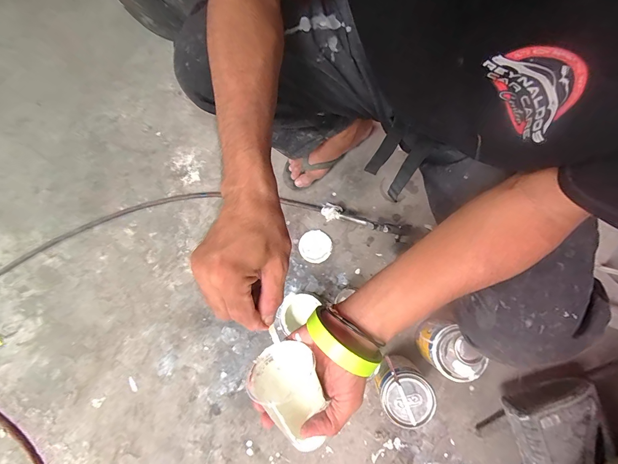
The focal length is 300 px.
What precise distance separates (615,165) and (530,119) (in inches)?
2.61

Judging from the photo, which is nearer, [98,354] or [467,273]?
[467,273]

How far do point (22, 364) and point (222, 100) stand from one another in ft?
2.886

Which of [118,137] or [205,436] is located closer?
[205,436]

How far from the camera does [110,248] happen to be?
31.02 inches

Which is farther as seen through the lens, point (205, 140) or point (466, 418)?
point (205, 140)

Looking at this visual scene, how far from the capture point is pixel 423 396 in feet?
1.894

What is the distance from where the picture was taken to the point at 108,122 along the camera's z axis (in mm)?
824

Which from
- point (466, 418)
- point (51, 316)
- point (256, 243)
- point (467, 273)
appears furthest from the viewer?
point (51, 316)

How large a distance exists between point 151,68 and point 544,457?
1.279 metres

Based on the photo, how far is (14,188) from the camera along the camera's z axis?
0.799 meters

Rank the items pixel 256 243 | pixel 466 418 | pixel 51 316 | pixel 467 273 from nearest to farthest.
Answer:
pixel 256 243 → pixel 467 273 → pixel 466 418 → pixel 51 316

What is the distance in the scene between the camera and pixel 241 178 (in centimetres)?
28.5

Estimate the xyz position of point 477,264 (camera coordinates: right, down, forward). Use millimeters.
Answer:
(164, 32, 293)

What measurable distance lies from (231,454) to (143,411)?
0.762 feet

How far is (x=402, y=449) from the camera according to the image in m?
0.684

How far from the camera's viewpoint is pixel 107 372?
0.733m

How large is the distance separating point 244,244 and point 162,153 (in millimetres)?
694

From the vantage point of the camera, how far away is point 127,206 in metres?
0.800

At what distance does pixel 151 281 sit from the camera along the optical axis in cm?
77.3

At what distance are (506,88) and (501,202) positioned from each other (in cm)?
10.6

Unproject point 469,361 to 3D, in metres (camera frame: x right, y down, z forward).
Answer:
(0.313, 0.252, 0.585)

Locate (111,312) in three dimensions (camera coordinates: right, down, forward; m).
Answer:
(-0.505, 0.205, 0.765)
